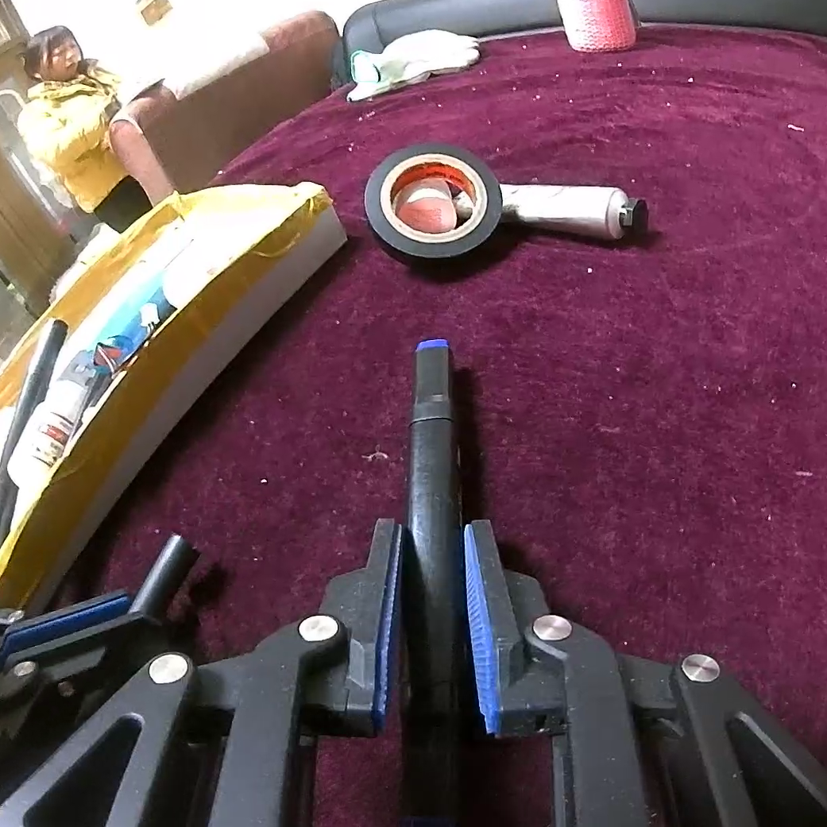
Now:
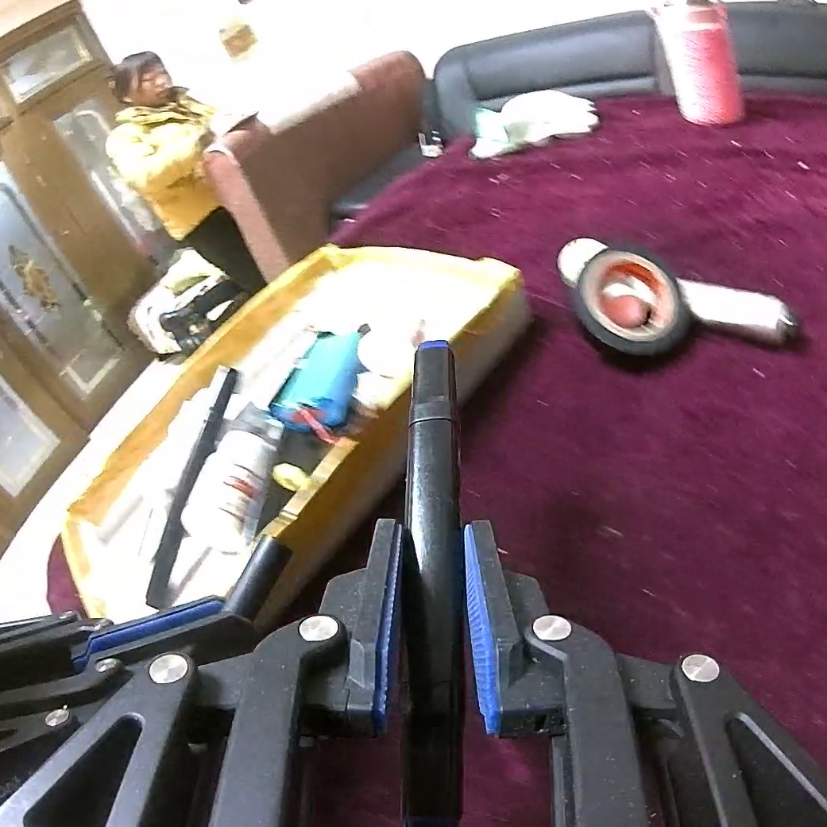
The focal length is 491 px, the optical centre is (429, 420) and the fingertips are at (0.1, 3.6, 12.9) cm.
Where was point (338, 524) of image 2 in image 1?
[124, 463]
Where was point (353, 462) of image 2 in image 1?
[128, 394]
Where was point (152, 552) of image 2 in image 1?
out of view
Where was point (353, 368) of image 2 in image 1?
[159, 305]
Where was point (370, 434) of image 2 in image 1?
[144, 363]
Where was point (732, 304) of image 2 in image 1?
[560, 200]
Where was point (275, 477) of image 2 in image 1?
[82, 421]
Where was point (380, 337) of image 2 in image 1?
[180, 271]
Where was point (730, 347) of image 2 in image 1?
[558, 246]
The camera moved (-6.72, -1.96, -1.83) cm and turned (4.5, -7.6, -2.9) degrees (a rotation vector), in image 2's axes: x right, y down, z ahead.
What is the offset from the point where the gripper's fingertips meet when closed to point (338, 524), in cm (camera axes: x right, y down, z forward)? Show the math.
Match in image 1: (124, 463)
Lens distortion: too large to triangulate
Depth ~ 21.6 cm
Right of the camera ~ -4.1 cm
Down from the camera ~ 4.7 cm
Offset = (right, down, depth) - fingertips = (-4.1, 4.7, 21.6) - (0.1, 3.6, 12.9) = (-4.2, 1.1, 8.7) cm
Would the fingertips close on that exact spot? no
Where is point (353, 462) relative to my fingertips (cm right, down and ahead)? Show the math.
Match in image 1: (128, 394)
Lens distortion: too large to triangulate
Depth ~ 21.4 cm
Right of the camera = (x - centre x) * depth / focal length = (353 - 429) * 21.4 / 491 = -3.3 cm
Down from the camera = (y - centre y) * depth / focal length = (462 - 420) * 21.4 / 491 = 1.8 cm
Offset = (right, down, depth) - fingertips = (-3.3, 1.8, 21.4) - (0.1, 3.6, 12.9) = (-3.4, -1.8, 8.5) cm
Would the fingertips close on that exact spot? no
